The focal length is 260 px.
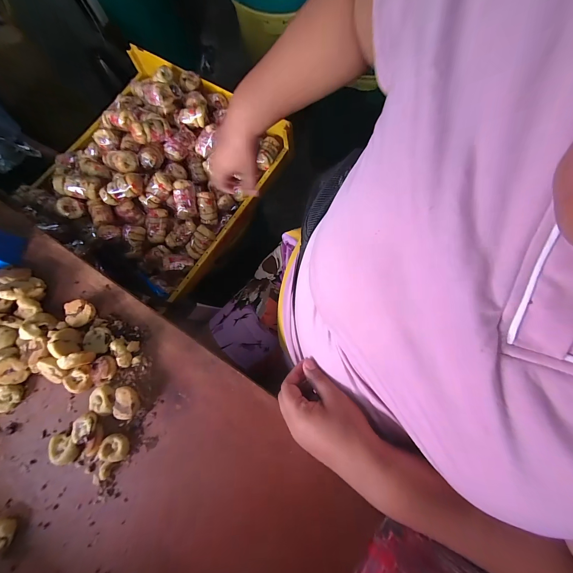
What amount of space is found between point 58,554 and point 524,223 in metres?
0.578

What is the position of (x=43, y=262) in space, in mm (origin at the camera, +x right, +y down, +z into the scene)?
(-407, -39, 443)

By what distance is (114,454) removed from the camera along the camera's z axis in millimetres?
349

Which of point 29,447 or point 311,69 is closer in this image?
point 311,69

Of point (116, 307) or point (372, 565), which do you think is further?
point (116, 307)

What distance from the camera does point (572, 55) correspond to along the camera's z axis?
10.4 centimetres

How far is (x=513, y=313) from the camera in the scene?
0.148 metres

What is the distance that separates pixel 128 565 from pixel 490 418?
0.439m

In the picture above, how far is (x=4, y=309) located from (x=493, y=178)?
599 millimetres

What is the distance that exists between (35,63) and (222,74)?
0.913 m

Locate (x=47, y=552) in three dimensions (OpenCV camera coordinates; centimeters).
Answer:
(-29.8, 33.3, 33.1)

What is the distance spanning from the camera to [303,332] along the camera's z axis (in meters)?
0.341

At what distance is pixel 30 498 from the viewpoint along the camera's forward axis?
0.348 metres

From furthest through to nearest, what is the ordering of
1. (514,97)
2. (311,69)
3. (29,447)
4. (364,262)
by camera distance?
(29,447) > (311,69) > (364,262) > (514,97)

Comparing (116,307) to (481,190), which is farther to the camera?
(116,307)

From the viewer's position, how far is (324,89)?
347mm

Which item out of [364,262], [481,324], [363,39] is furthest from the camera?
[363,39]

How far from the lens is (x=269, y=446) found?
0.352m

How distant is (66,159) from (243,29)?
36.34 inches

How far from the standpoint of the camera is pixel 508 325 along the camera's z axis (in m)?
0.151

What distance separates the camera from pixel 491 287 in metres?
0.145

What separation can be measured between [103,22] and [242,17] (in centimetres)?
93.0

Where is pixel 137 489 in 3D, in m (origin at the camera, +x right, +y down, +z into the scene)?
(-0.195, 0.267, 0.347)
